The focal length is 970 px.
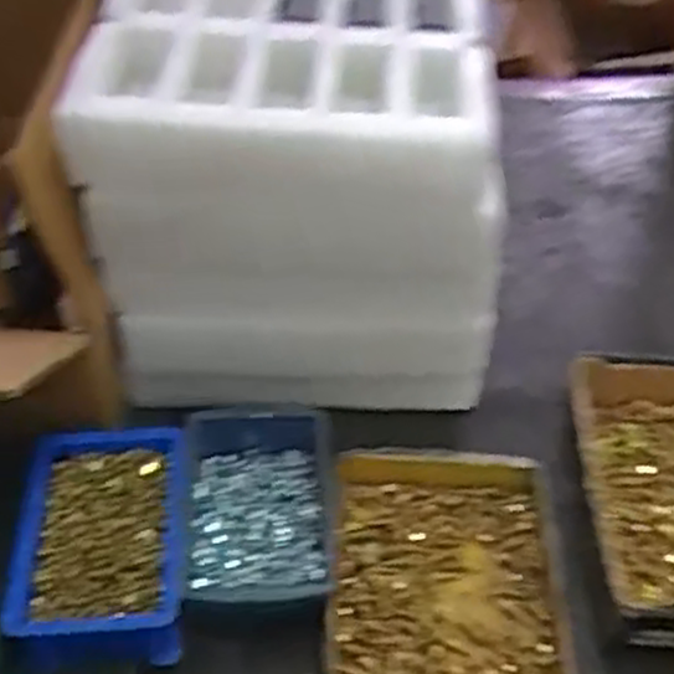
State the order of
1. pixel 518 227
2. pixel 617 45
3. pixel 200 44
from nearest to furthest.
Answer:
1. pixel 200 44
2. pixel 518 227
3. pixel 617 45

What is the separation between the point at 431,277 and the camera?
622 millimetres

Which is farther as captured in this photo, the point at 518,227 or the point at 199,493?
the point at 518,227

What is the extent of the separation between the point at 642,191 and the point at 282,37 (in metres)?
0.465

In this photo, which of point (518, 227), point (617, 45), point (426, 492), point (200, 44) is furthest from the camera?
point (617, 45)

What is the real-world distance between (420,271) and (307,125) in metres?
0.118

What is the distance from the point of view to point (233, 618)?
1.966ft

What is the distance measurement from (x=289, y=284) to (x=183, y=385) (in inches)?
5.26

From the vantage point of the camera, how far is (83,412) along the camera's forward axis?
0.650 m

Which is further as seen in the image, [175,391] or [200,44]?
[175,391]

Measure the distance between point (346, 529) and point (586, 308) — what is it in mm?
350

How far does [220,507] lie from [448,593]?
0.527ft

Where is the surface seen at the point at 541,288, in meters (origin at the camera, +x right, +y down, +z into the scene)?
(0.184, -0.044, 0.872)

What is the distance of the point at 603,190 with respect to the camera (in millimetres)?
986

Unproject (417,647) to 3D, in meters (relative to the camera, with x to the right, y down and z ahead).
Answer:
(0.048, 0.186, 0.587)

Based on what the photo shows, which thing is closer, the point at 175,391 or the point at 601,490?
the point at 601,490

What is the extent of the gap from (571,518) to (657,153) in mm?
510

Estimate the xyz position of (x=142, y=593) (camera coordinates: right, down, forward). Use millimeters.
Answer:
(-114, 150, 571)

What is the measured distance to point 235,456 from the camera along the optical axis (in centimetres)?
67.7

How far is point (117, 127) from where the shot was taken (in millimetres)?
543

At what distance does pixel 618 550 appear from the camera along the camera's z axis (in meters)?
0.628

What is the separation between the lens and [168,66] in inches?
24.33

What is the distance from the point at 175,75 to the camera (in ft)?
2.078
